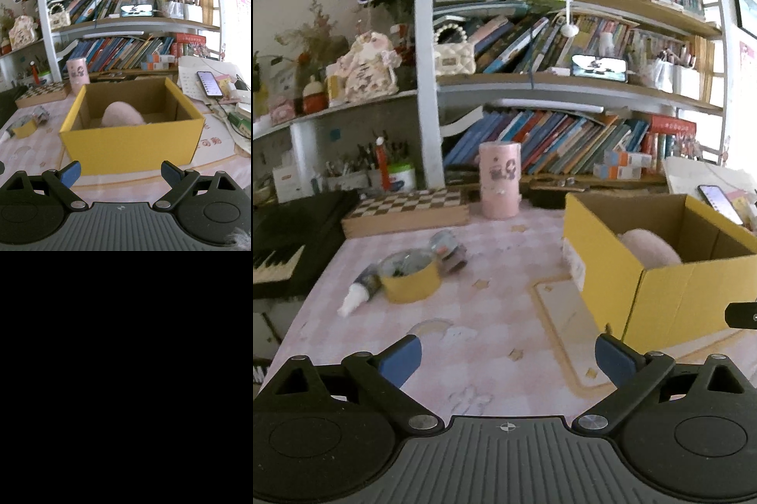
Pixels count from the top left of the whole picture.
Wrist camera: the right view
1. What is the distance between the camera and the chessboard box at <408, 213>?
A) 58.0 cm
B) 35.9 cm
A
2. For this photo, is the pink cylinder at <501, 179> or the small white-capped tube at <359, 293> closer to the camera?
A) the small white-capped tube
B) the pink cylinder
A
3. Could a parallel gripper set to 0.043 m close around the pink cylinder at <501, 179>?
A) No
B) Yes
A
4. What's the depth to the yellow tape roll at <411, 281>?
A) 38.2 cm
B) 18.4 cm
A
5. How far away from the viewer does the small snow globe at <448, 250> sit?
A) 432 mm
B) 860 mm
A
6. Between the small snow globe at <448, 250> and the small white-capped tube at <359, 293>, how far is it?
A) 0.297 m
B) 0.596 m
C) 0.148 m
C
